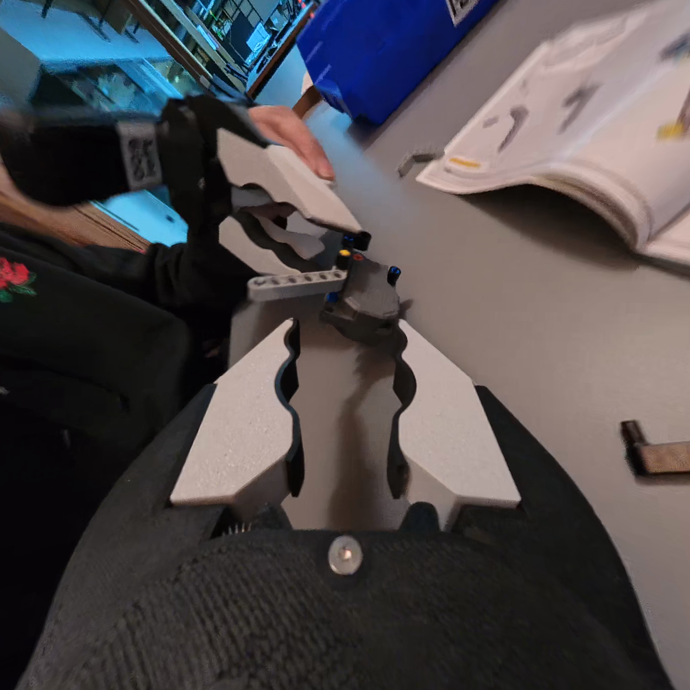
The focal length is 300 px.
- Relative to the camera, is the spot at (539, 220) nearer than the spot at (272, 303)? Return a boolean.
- True
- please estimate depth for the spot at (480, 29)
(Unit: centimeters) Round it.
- 30 centimeters
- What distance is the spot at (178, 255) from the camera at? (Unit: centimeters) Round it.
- 37 centimeters
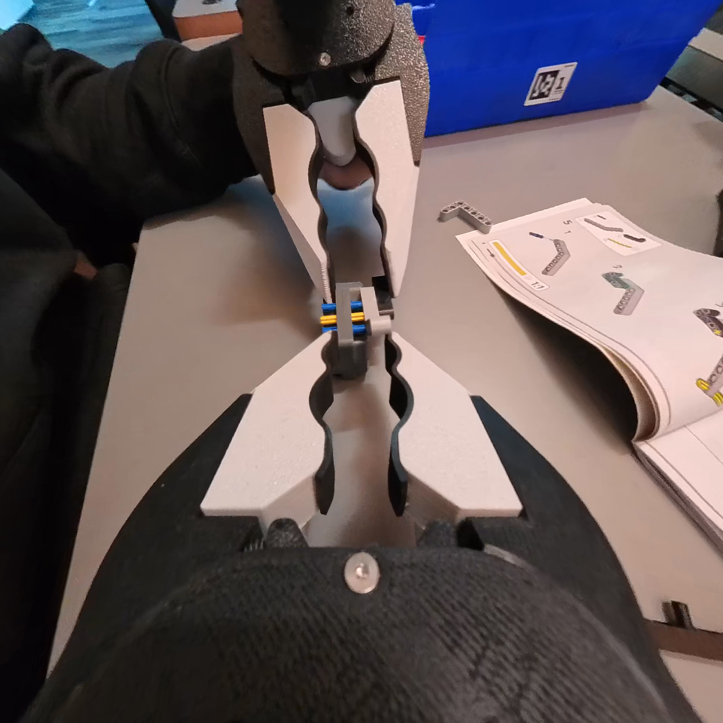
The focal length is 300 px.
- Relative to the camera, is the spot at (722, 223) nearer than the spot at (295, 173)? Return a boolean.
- False
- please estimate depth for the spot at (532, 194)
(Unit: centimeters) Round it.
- 27 centimeters
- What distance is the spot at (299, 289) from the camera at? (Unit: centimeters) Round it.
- 22 centimeters
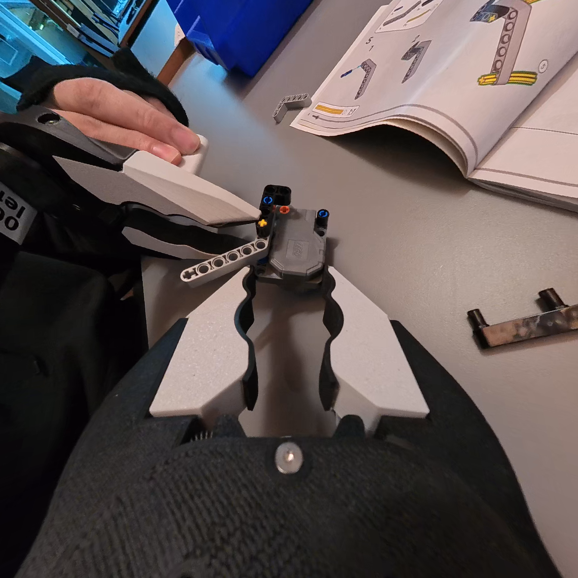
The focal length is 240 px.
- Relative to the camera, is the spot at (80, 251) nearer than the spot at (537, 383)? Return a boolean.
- False
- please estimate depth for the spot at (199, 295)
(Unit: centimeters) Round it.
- 23 centimeters
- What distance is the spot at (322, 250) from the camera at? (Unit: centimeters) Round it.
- 13 centimeters
